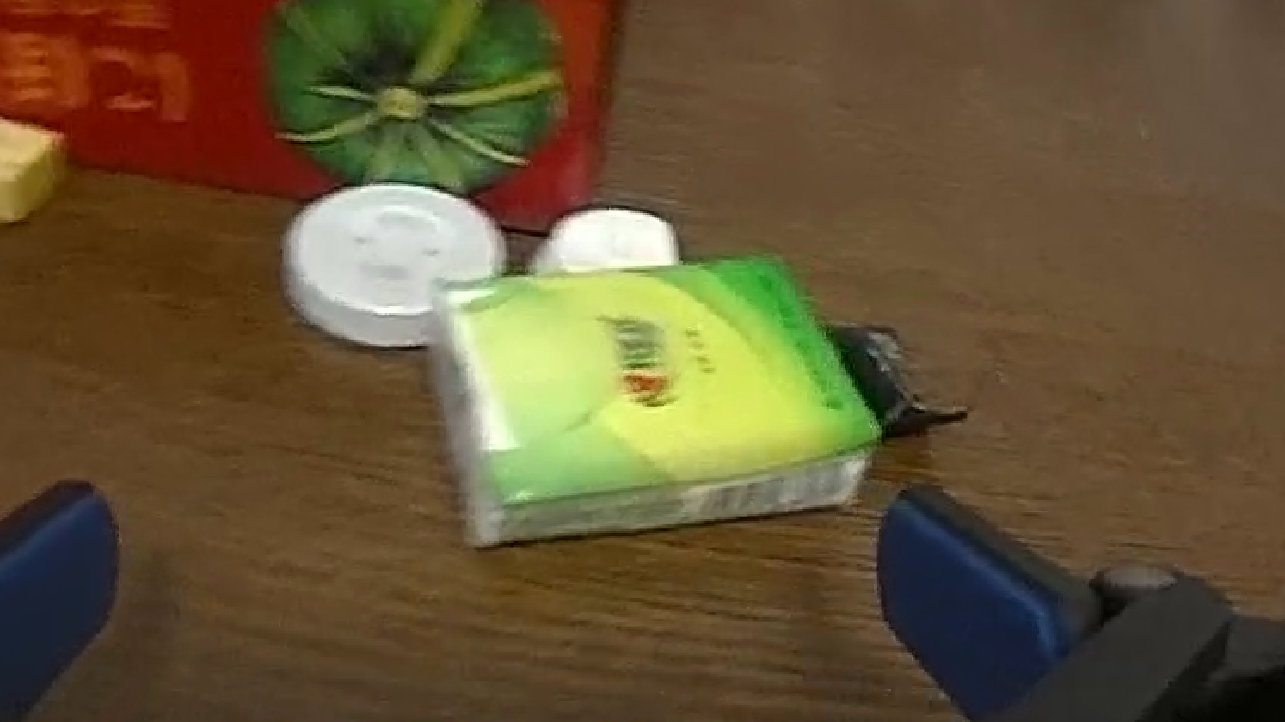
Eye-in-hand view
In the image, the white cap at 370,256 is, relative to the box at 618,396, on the left.
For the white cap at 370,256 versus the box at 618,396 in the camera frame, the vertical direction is up.
